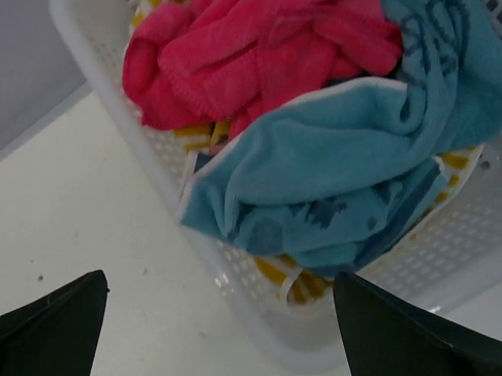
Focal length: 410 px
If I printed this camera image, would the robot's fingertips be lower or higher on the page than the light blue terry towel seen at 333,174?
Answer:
lower
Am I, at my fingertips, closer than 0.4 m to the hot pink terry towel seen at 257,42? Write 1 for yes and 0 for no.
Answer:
1
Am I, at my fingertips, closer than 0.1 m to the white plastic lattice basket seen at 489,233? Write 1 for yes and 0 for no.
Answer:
0
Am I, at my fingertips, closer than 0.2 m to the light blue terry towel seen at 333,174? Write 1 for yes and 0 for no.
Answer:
1
